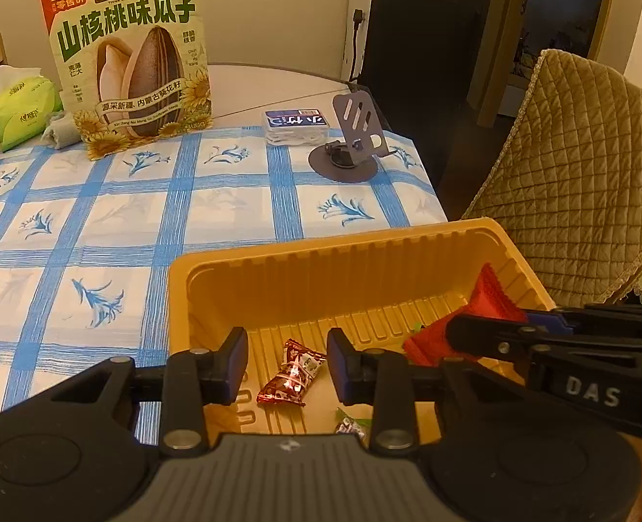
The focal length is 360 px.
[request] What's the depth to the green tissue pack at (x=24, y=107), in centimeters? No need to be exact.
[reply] about 41 cm
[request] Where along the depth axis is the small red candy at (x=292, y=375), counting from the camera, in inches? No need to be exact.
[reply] about 10 in
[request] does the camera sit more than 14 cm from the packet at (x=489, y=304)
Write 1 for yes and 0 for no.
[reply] 1
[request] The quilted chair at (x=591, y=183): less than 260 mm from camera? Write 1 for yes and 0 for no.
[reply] 0
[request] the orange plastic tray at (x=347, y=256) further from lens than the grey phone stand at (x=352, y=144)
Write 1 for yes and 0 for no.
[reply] 0
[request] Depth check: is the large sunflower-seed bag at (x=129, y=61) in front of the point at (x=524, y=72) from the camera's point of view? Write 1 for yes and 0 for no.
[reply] 1
